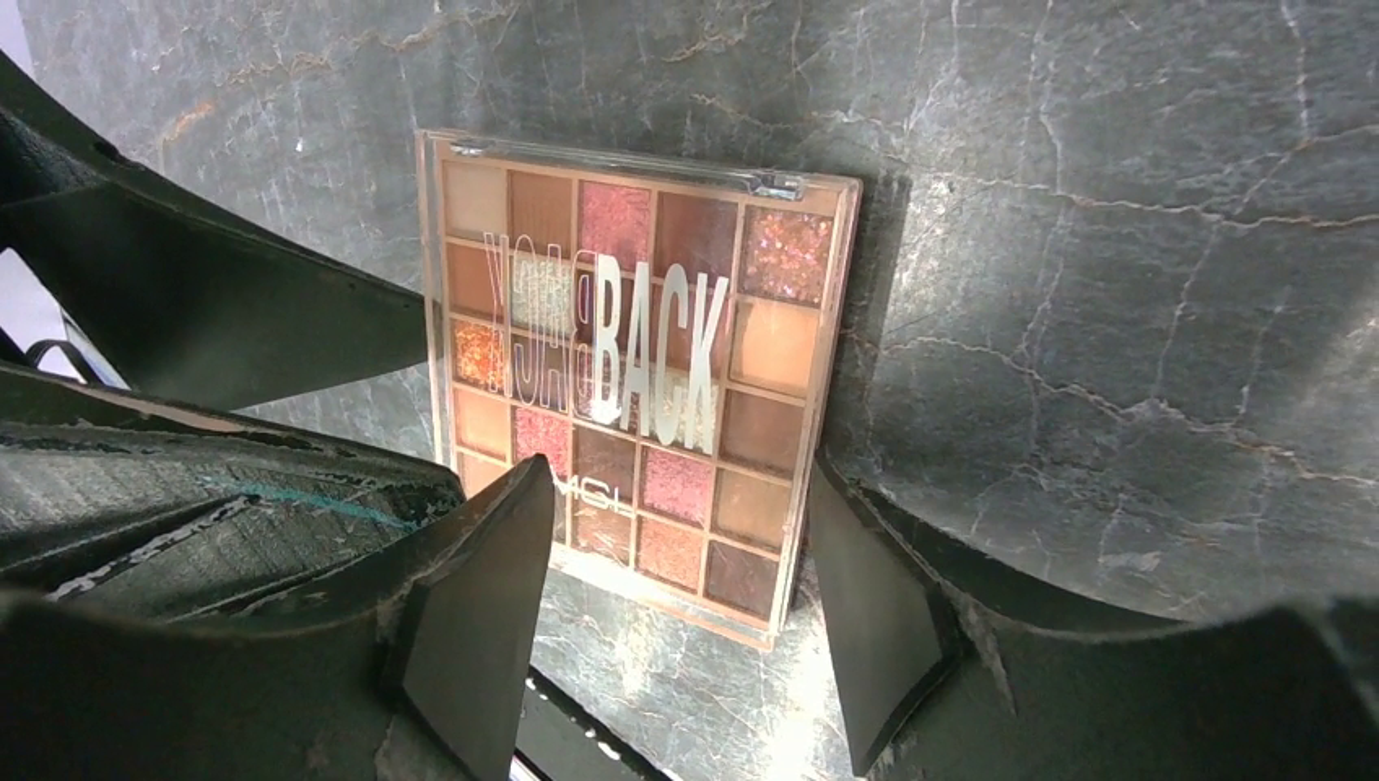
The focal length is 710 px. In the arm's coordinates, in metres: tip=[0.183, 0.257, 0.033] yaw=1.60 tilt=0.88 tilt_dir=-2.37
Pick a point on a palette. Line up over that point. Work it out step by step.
Palette: at (635, 275)
Spot straight below the gripper: (699, 462)
Error right in the image: about -0.013 m
Error up in the image: about 0.040 m
Image right, in the arm's axes = (cos(yaw), sin(yaw)) = (cos(1.60), sin(1.60)) = (-0.029, 1.000)
Image up, in the arm's axes = (-sin(yaw), cos(yaw)) = (-1.000, -0.029)
Move = error right * image right + error up * image up = -0.013 * (-0.029, 1.000) + 0.040 * (-1.000, -0.029) = (-0.040, -0.014) m
New position = tip + move = (0.183, 0.257) + (-0.040, -0.014) = (0.143, 0.243) m
Distance to move = sqrt((-0.040)^2 + (-0.014)^2) = 0.042 m
Lined up already (within 0.02 m)? 0.042 >= 0.02, so no
